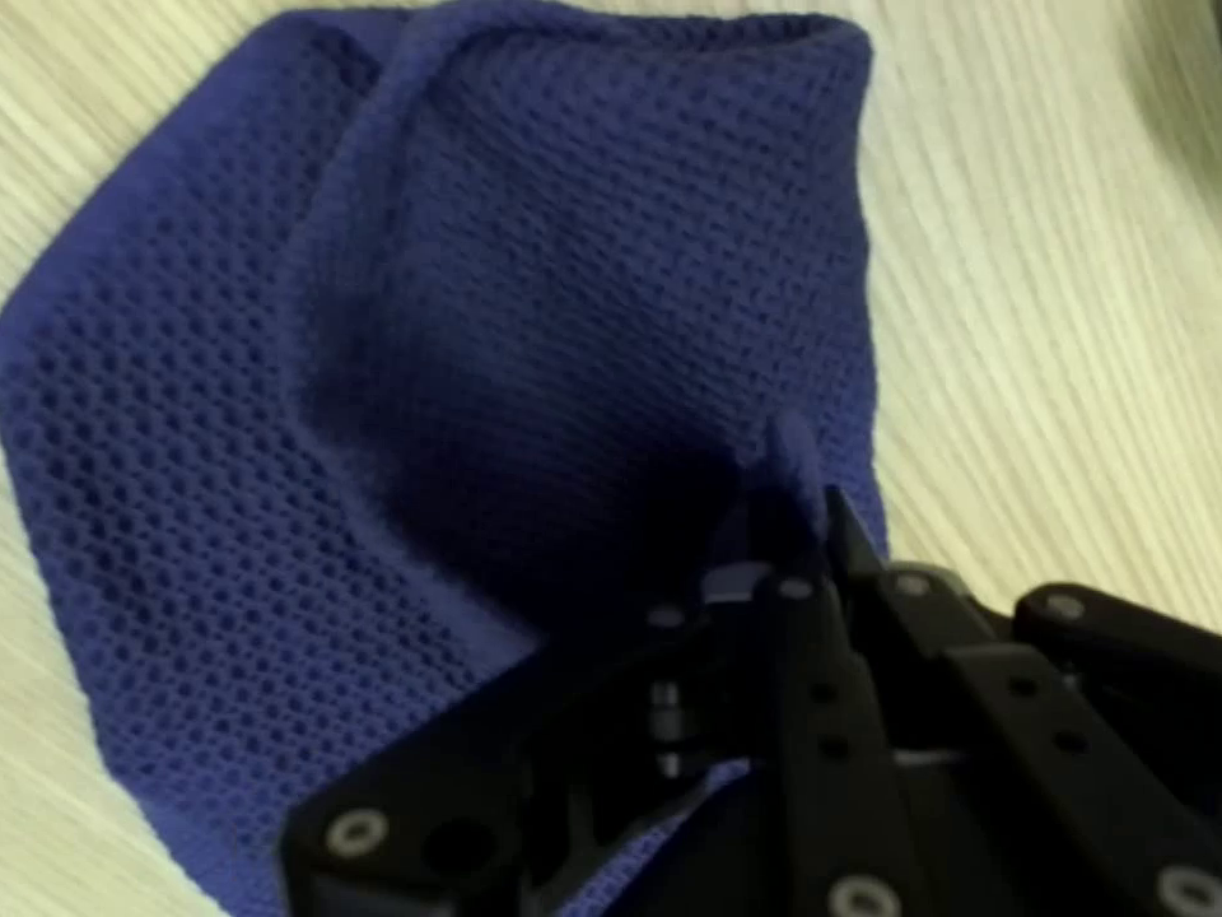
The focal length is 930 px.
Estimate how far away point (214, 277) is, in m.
0.178
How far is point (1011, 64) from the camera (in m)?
0.208
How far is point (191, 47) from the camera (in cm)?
17.1
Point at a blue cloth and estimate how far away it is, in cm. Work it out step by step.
Position in the image: (416, 329)
Opposite edges: (53, 608), (861, 94)
Apparent size = √((861 − 53)² + (608 − 94)²) = 958 px
Physical size ≈ 18.1 cm
Distance from the camera = focal length × physical size ÷ apparent size = 930 × 18.1 ÷ 958 = 17.6 cm
